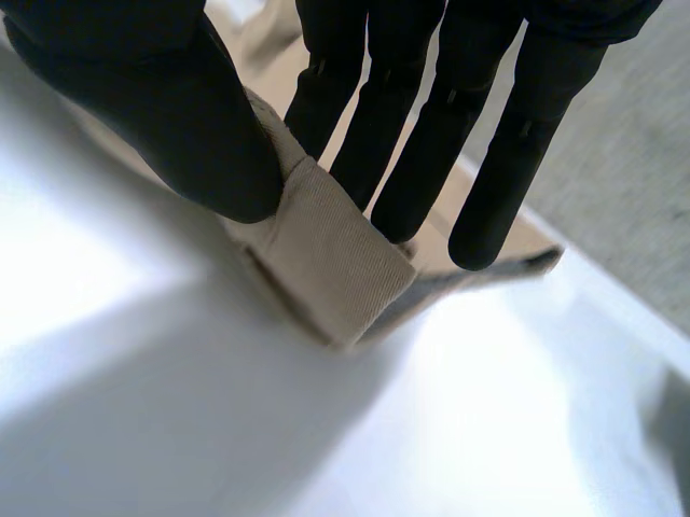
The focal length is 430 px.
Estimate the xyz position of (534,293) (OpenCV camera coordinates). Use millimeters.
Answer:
(157, 31, 345)

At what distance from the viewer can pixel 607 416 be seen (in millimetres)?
260

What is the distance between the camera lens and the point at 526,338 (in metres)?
0.273

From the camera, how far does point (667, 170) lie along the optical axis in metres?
0.510

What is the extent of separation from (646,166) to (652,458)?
0.400m

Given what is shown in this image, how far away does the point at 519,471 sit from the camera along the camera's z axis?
186 millimetres

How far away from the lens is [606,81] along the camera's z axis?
1.693ft

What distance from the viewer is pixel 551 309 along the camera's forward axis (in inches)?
13.37

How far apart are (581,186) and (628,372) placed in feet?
1.022

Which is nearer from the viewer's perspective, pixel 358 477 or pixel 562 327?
pixel 358 477

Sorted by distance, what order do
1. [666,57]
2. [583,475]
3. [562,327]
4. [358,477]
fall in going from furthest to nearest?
[666,57]
[562,327]
[583,475]
[358,477]

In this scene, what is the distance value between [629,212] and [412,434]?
0.519 metres

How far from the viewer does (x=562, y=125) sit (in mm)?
554

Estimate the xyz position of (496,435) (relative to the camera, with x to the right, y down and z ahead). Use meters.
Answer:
(0.072, 0.084, 0.195)

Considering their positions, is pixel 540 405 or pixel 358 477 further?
pixel 540 405

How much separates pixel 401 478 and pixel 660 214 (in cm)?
54.4

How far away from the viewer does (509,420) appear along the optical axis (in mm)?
207

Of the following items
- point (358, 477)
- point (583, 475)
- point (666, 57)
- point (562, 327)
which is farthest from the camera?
point (666, 57)

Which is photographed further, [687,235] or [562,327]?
[687,235]

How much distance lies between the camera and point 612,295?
496 mm

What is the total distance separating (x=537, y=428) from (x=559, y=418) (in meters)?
0.025

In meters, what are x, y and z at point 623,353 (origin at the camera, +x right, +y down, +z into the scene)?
(0.239, 0.084, 0.356)

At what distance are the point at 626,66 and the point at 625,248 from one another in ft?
0.742
